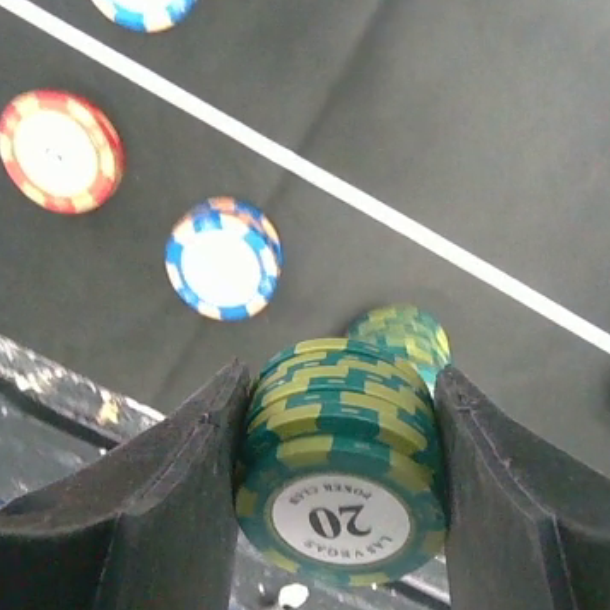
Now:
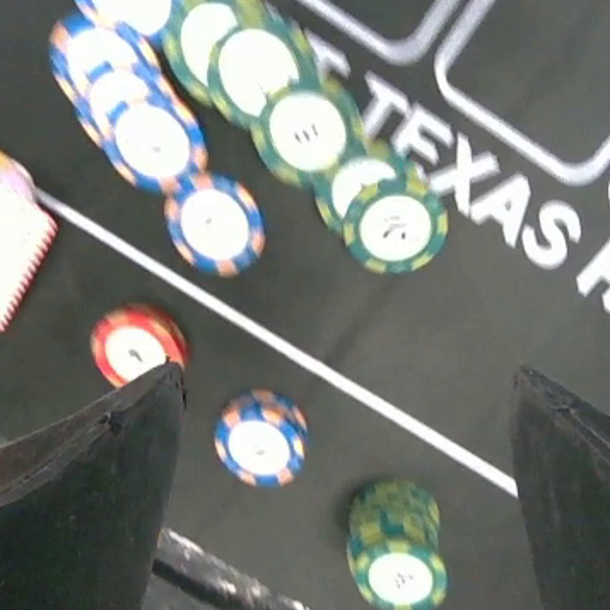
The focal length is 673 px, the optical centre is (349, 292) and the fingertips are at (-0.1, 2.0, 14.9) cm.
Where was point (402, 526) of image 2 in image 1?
[405, 348]
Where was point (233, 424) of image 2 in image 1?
[186, 241]
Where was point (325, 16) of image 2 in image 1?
out of view
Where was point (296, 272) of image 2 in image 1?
[249, 26]
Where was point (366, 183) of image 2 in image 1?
out of view
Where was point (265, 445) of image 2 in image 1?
[229, 264]
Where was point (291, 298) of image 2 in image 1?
[246, 64]
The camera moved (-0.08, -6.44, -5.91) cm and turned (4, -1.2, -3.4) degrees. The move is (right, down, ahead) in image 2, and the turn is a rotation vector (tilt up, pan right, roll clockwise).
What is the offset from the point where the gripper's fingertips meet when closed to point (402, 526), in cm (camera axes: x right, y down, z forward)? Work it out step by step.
In image 1: (405, 348)
Lens distortion: small
With the camera's turn undone = (405, 348) rotated by (-4, 1.2, 3.4) degrees = (415, 399)
Shift in y = 399 - 526 = -127 px
Pixels from centre = 399 - 292 = 107 px
Depth = (focal length · move down - pixels from centre · move ahead) / shift = (673 · (-6.44) - 107 · (-5.91)) / (-127) = (-4334.12 - (-632.37)) / (-127) = -3701.75 / (-127) = 29.1 cm
Right of the camera = (x - centre x) · depth / focal length = (402 - 349) · 29.1 / 673 = 2.3 cm
Down from the camera = (y - centre y) · depth / focal length = (526 - 292) · 29.1 / 673 = 10.1 cm
From the fingertips = (right, down, depth) - fingertips = (2.3, 10.1, 29.1) - (-0.1, 2.0, 14.9) = (2.4, 8.1, 14.2) cm
Is that point where the fingertips would close? no
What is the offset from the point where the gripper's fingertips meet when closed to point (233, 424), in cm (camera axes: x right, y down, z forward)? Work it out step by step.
In image 1: (186, 241)
Lens distortion: small
With the camera's turn undone = (186, 241) rotated by (-4, 1.2, 3.4) degrees = (203, 279)
Shift in y = 279 - 424 = -145 px
Pixels from centre = 279 - 292 = -13 px
Depth = (focal length · move down - pixels from centre · move ahead) / shift = (673 · (-6.44) - (-13) · (-5.91)) / (-145) = (-4334.12 - 76.83) / (-145) = -4410.95 / (-145) = 30.4 cm
Right of the camera = (x - centre x) · depth / focal length = (233 - 349) · 30.4 / 673 = -5.2 cm
Down from the camera = (y - centre y) · depth / focal length = (424 - 292) · 30.4 / 673 = 6.0 cm
From the fingertips = (right, down, depth) - fingertips = (-5.2, 6.0, 30.4) - (-0.1, 2.0, 14.9) = (-5.1, 4.0, 15.5) cm
Is that point where the fingertips would close? no
